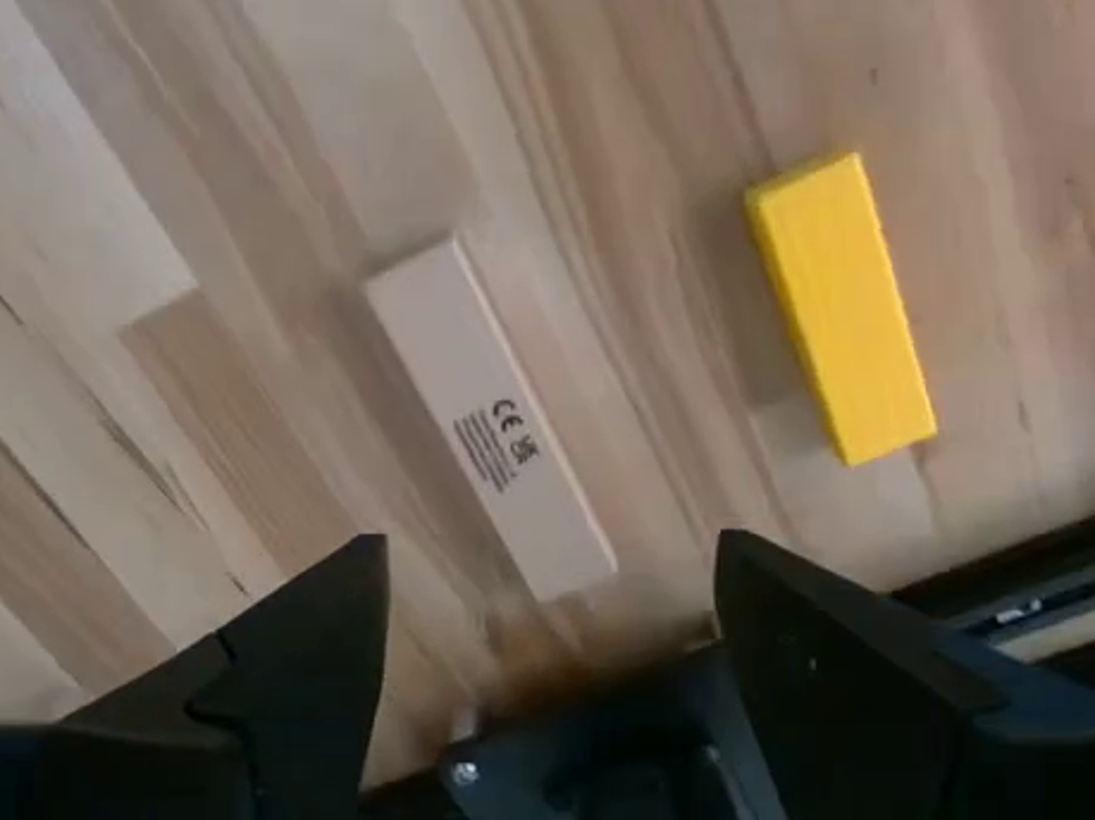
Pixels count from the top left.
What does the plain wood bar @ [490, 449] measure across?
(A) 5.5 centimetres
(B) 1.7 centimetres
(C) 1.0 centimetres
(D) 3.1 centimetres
(D)
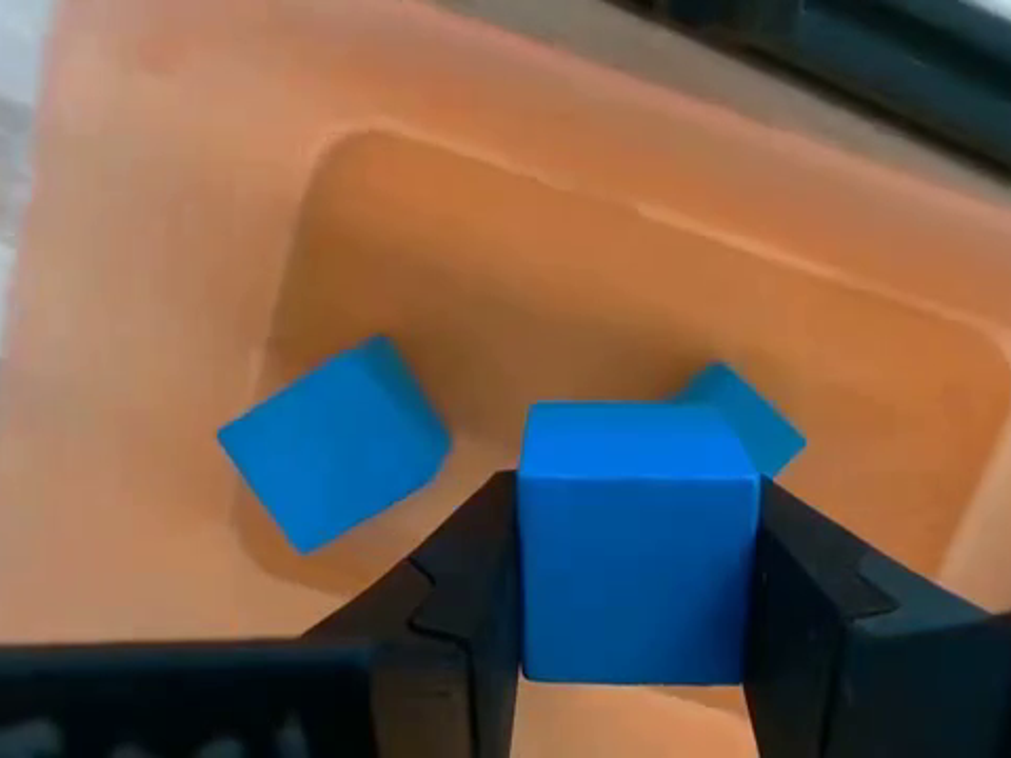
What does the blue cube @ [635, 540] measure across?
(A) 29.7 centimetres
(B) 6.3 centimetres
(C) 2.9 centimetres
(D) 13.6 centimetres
(C)
